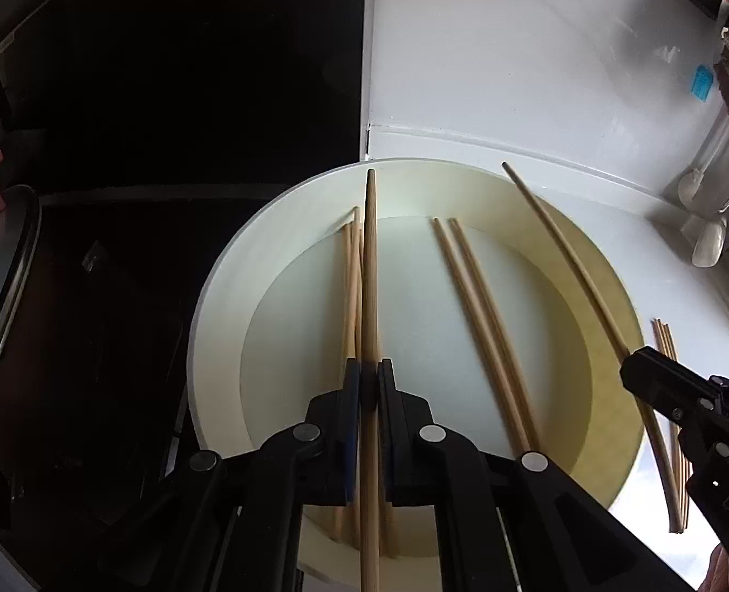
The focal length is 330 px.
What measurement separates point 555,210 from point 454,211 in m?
0.088

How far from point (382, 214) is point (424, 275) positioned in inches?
2.59

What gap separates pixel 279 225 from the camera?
0.738ft

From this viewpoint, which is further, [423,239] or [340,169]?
[423,239]

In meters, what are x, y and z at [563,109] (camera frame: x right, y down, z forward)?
(0.225, -0.209, 0.282)

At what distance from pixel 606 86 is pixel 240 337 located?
0.440 m

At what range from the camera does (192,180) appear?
1.060ft

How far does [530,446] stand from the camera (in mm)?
186

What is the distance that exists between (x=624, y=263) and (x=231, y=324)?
1.369ft

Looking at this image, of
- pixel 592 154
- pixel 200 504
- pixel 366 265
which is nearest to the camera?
pixel 200 504

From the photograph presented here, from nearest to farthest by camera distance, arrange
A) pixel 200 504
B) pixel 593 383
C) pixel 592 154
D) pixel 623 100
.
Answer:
pixel 200 504
pixel 593 383
pixel 623 100
pixel 592 154

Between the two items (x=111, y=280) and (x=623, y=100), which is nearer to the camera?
(x=111, y=280)

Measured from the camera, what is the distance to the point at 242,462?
0.074 meters

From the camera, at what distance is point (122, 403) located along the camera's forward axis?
201 mm

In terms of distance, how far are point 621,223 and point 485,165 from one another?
0.218 m

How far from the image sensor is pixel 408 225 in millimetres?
279

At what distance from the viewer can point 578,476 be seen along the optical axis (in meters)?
0.164

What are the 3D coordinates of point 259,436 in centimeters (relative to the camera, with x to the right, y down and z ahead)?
(-6.5, 8.8, 18.6)

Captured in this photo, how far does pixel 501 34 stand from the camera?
22.9 centimetres

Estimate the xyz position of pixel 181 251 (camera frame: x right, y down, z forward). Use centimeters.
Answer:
(-18.0, -4.2, 28.9)

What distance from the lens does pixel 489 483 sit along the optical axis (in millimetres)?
61

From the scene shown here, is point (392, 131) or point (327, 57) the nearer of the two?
point (327, 57)

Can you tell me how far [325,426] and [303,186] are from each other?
0.591 ft
